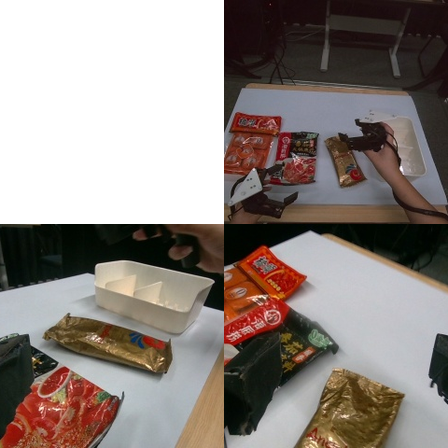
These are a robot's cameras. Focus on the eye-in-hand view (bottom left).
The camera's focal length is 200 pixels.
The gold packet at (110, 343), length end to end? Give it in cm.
About 19.4 centimeters.
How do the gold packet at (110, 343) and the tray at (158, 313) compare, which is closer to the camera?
The gold packet.
